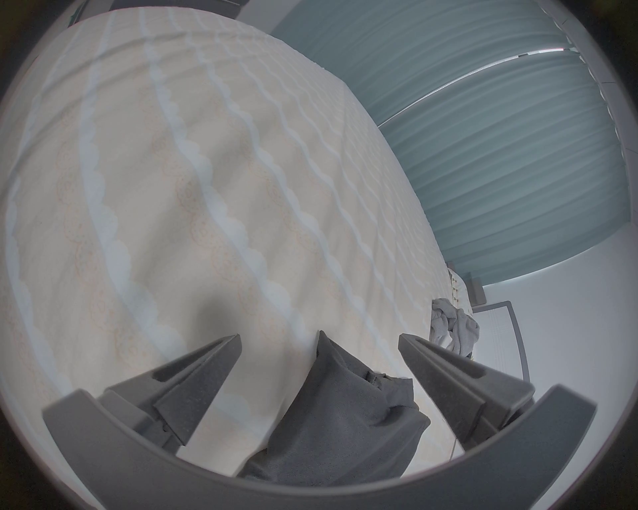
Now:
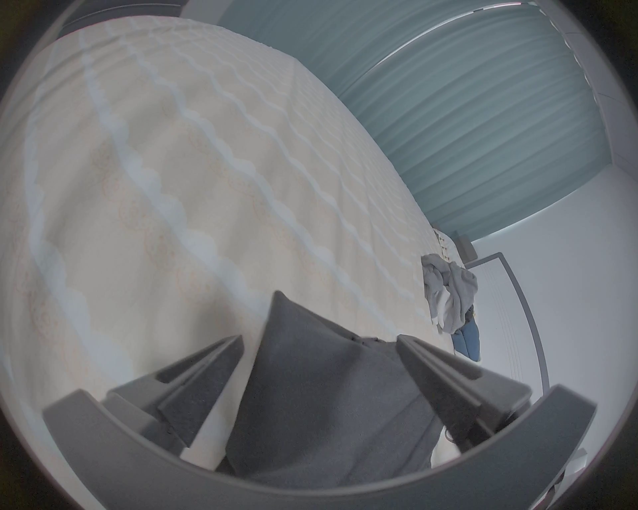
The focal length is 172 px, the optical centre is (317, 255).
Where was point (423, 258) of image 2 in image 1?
[433, 302]
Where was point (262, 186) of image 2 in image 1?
[321, 241]
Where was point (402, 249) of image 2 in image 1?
[417, 294]
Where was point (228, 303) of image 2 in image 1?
[293, 341]
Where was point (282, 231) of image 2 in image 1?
[332, 283]
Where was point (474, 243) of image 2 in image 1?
[485, 288]
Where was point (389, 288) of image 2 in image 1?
[400, 331]
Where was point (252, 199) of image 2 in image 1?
[314, 254]
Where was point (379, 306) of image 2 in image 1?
[390, 347]
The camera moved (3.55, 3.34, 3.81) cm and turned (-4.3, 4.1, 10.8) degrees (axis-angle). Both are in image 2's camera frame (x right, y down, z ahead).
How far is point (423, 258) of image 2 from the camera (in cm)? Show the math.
Match in image 1: (433, 302)
Lens distortion: too large to triangulate
Estimated depth ≈ 44.4 cm
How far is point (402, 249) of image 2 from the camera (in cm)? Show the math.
Match in image 1: (417, 294)
Lens distortion: too large to triangulate
Estimated depth ≈ 34.3 cm
